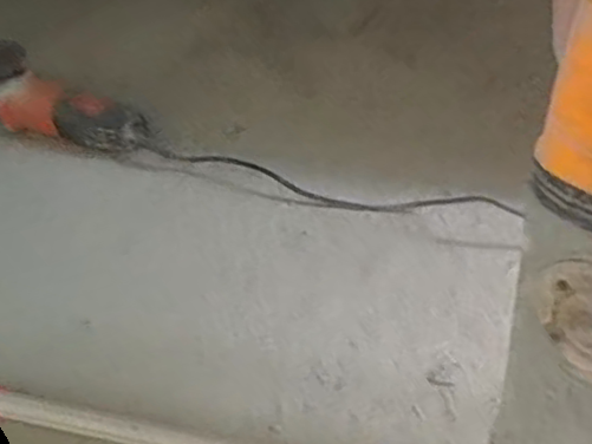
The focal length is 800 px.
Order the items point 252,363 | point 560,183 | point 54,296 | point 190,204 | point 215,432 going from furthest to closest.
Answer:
point 190,204
point 54,296
point 252,363
point 215,432
point 560,183

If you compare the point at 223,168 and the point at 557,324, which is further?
the point at 223,168

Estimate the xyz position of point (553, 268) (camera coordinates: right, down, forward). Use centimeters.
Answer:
(7.6, 1.4, 23.4)

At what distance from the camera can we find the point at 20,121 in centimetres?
101.7

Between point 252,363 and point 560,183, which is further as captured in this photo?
point 252,363

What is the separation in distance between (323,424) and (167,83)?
75.9 centimetres

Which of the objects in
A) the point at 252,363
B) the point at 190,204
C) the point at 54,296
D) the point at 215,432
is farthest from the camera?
the point at 190,204

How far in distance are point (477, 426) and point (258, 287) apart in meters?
0.25

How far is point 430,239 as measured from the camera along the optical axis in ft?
2.57

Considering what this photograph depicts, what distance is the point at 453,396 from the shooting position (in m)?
0.63

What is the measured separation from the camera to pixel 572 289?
0.765ft

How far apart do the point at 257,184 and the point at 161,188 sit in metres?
0.11

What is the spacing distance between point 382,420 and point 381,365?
0.192ft

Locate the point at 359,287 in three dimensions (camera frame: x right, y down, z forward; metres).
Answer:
(0.060, 0.061, 0.750)

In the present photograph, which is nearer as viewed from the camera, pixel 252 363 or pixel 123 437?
pixel 123 437

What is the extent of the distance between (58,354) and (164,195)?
23.8 centimetres

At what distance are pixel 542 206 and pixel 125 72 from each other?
1068mm

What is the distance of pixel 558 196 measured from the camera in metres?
0.23

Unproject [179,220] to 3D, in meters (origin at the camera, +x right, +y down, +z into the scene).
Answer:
(-0.124, -0.002, 0.854)

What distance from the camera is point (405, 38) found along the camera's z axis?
1243 mm

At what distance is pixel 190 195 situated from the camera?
882 mm

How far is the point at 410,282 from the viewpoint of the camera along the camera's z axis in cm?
74.3

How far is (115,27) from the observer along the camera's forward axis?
3.995 feet
